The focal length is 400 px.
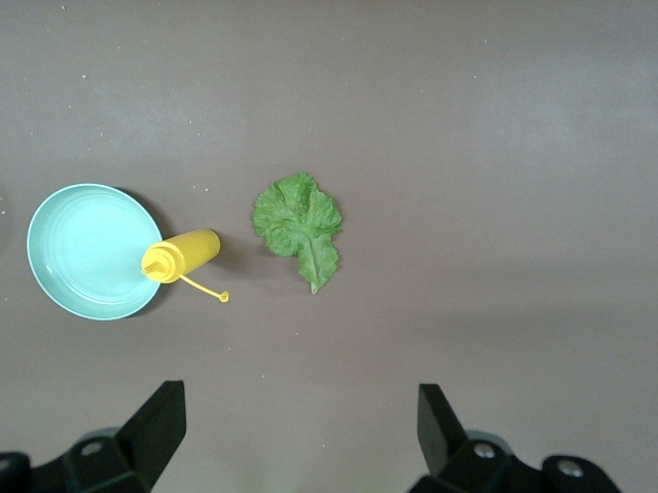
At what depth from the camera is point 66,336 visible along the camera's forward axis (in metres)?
0.612

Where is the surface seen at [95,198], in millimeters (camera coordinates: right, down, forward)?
(-337, -70, 564)

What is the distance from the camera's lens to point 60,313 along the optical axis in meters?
0.605

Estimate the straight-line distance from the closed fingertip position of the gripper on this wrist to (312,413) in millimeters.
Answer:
501

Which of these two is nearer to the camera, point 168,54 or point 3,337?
point 168,54

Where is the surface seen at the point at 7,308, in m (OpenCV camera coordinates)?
(-0.498, 0.093, 0.606)

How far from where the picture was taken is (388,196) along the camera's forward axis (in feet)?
1.839

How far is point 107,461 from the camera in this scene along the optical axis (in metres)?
0.100

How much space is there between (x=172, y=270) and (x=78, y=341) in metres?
0.309

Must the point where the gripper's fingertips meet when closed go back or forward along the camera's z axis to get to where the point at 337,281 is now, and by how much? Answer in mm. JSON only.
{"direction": "forward", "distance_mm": 420}

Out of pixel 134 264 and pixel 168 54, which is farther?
pixel 134 264

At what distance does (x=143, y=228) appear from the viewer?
0.569m

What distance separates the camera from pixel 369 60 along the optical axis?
0.529 meters

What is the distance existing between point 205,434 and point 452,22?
2.326ft

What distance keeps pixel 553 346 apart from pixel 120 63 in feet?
2.430

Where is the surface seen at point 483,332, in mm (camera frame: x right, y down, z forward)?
(227, 126, 590)

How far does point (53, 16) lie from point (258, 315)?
0.494m

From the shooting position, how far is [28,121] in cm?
55.6

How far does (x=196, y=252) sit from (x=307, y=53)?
0.300m

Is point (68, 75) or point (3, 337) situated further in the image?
point (3, 337)

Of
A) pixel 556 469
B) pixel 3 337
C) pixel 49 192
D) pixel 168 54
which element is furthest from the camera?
pixel 3 337

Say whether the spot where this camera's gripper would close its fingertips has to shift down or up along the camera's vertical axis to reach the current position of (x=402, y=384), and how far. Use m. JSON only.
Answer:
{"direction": "down", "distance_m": 0.150}

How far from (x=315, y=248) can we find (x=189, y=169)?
20.9cm

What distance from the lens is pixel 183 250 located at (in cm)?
45.2

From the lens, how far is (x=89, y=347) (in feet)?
2.014

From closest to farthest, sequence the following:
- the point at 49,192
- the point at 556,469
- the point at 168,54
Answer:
the point at 556,469 → the point at 168,54 → the point at 49,192

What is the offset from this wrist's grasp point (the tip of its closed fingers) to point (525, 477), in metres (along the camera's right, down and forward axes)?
(0.060, -0.001, -0.063)
